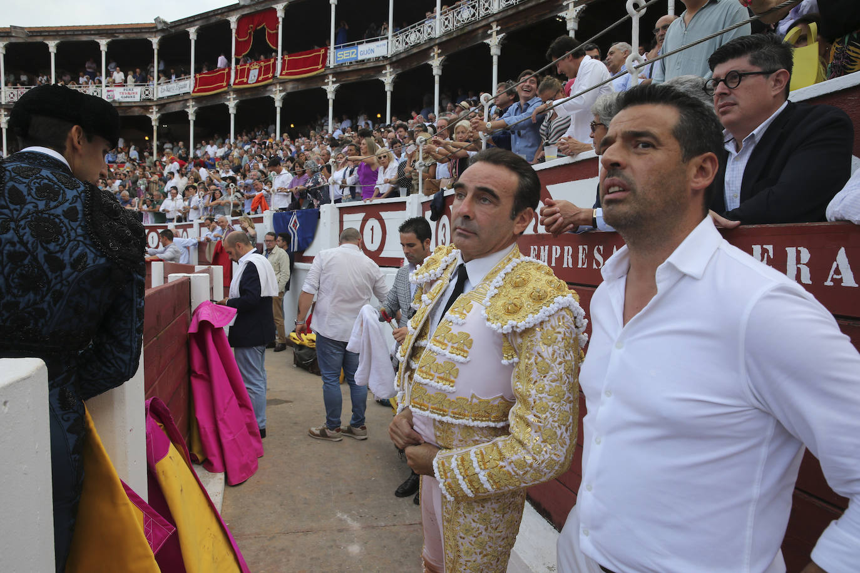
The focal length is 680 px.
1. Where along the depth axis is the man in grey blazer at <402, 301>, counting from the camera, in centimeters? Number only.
380.4
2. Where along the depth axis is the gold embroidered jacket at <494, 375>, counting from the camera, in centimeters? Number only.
163.8
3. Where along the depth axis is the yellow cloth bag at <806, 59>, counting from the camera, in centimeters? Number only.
226.7
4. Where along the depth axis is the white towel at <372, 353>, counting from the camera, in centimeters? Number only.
387.9
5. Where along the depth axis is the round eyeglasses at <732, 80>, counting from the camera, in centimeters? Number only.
174.5
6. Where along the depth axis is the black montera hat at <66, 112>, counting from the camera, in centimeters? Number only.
161.2
